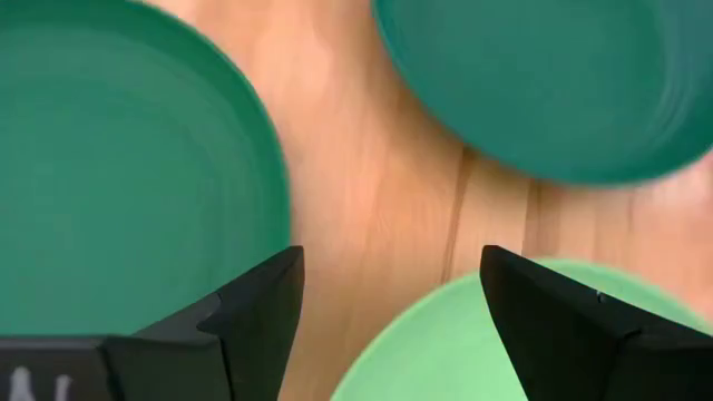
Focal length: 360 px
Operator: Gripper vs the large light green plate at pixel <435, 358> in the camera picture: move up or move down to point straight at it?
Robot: Down.
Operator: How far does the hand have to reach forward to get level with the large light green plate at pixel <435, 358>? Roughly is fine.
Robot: 6 centimetres.
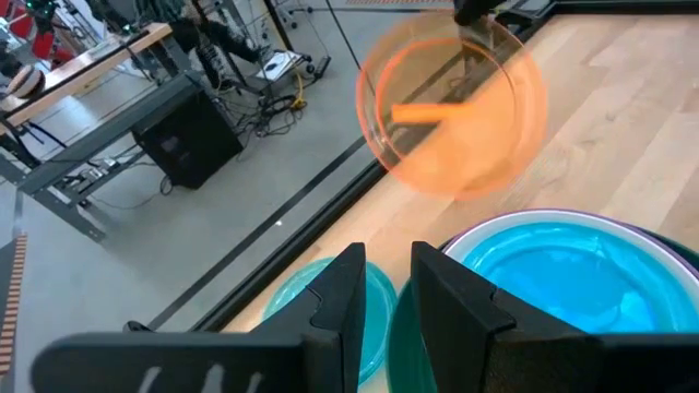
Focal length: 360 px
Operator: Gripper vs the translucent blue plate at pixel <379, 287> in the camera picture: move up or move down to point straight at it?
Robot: Down.
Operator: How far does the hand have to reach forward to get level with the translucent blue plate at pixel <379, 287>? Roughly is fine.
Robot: 23 centimetres.
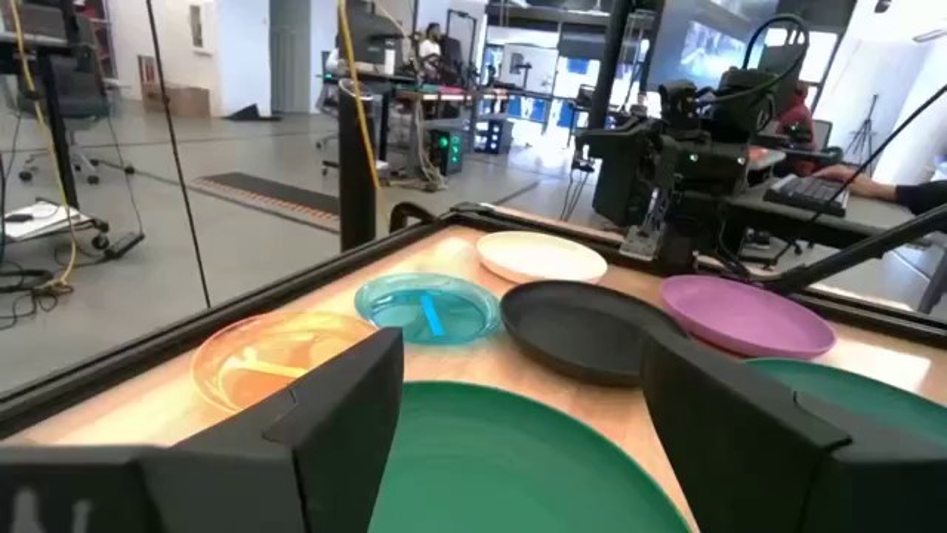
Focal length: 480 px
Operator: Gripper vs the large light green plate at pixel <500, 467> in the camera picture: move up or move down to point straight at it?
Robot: Down.
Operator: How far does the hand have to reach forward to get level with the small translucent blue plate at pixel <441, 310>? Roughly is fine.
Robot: 39 centimetres.
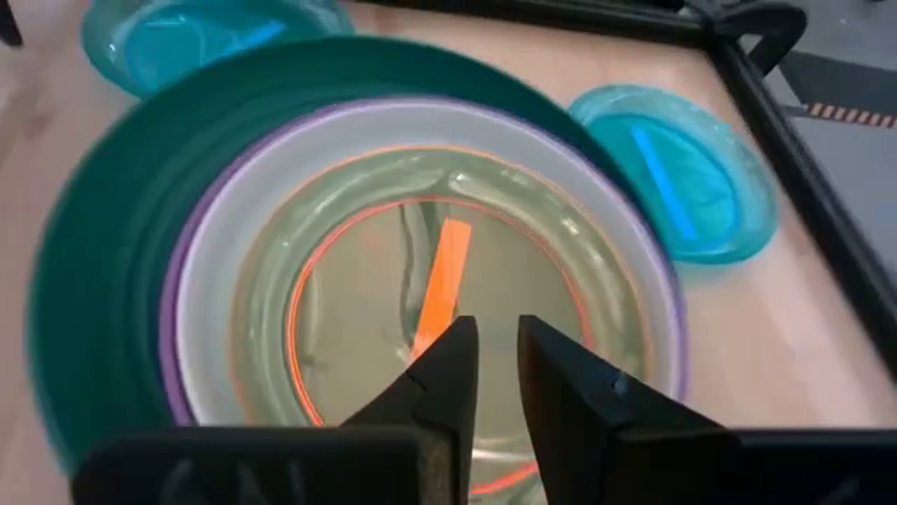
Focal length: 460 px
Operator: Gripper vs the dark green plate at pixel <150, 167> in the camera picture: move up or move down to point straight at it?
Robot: Up.
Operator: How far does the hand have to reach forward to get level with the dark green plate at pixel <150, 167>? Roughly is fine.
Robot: 8 centimetres.
